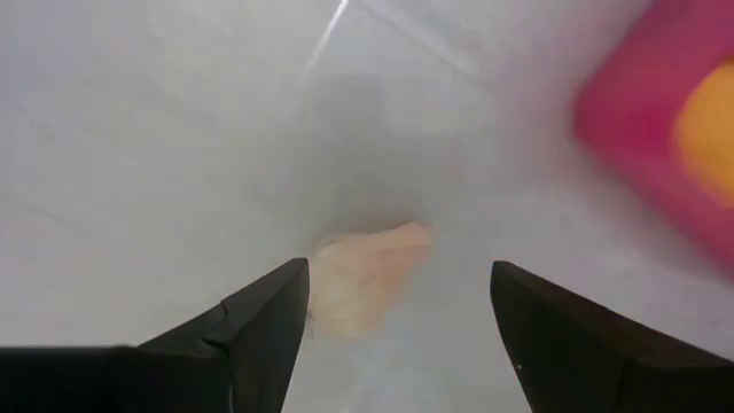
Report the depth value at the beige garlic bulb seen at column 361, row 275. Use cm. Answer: Roughly 15.1 cm from the viewpoint.
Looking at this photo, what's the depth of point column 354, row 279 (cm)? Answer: I'd say 14.9 cm.
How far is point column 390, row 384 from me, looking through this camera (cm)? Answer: Around 20.6 cm.
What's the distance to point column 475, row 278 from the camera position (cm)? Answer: Depth: 19.0 cm.
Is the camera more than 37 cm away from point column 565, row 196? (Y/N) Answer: N
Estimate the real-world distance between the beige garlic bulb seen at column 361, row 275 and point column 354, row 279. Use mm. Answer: ~3 mm
